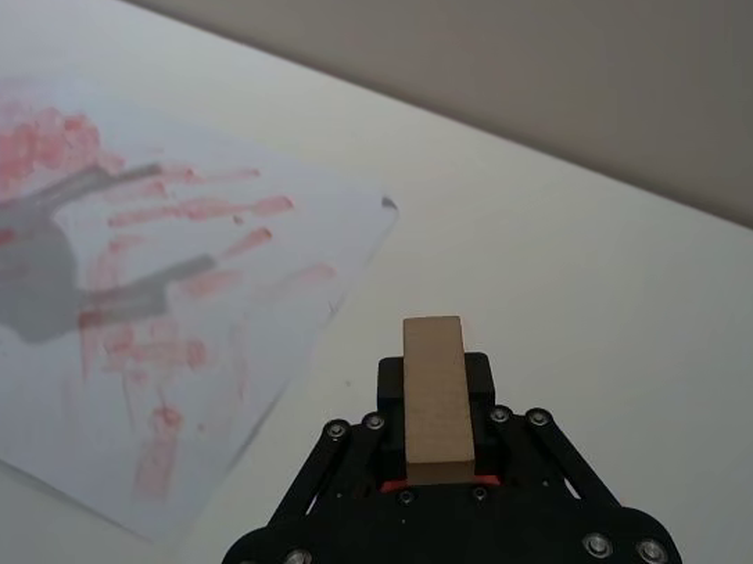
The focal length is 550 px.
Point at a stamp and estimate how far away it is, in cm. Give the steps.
Position in the image: (437, 392)
Opposite edges: (404, 400), (467, 398)
Size in the image = √((467 − 404)² + (400 − 398)²) = 63 px
Actual size ≈ 1.7 cm
Distance = focal length × actual size ÷ size in the image = 550 × 1.7 ÷ 63 = 14.8 cm
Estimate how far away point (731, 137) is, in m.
0.339
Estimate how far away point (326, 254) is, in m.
0.296
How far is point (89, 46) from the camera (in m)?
0.405
